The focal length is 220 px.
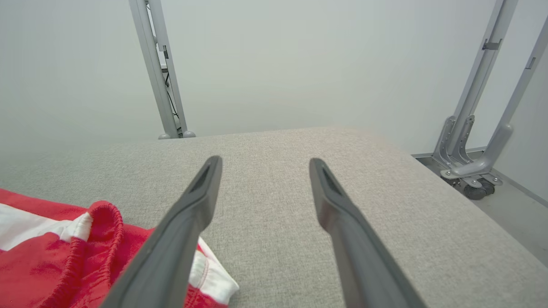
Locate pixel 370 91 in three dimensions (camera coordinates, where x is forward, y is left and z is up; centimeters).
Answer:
(73.9, -31.9, 20.8)

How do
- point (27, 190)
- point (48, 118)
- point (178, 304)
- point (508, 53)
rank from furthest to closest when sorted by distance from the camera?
point (508, 53)
point (48, 118)
point (27, 190)
point (178, 304)

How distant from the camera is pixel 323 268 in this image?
192 mm

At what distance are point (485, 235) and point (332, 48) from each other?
1.916 feet

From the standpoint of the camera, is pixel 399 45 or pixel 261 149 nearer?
pixel 261 149

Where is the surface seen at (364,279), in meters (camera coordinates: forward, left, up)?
(0.059, -0.024, -0.033)

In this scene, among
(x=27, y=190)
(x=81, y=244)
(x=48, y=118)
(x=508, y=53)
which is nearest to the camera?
(x=81, y=244)

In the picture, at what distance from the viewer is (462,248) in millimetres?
210

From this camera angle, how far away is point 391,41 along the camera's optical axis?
666mm

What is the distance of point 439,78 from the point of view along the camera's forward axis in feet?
2.459

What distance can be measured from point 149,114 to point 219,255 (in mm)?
600

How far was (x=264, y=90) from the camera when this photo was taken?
685 millimetres

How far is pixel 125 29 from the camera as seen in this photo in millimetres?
540

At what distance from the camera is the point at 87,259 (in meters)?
0.160

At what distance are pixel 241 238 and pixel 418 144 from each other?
2.991 ft

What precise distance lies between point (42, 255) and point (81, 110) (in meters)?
0.633

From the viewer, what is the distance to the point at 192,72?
0.627 metres

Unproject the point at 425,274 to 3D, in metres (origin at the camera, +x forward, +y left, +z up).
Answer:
(0.188, -0.129, -0.102)

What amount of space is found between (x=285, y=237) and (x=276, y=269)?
0.033 meters

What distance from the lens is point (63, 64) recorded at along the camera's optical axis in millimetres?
550

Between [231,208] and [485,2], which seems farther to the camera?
[485,2]

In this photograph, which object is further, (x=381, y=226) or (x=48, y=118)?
(x=48, y=118)

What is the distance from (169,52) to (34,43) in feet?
1.105
